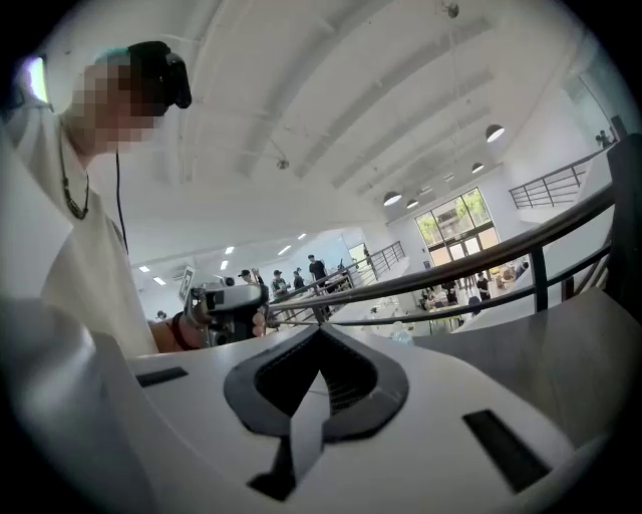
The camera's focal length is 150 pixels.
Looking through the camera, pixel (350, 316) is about 3.40 m away.
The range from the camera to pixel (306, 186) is 4.02 m.
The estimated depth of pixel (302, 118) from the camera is 2.24 m.
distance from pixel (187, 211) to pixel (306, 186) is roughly 2.97 m
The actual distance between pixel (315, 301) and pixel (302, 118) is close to 3.05 m.
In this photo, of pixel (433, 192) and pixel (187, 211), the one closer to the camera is pixel (187, 211).
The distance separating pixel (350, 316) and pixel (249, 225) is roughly 2.99 m.
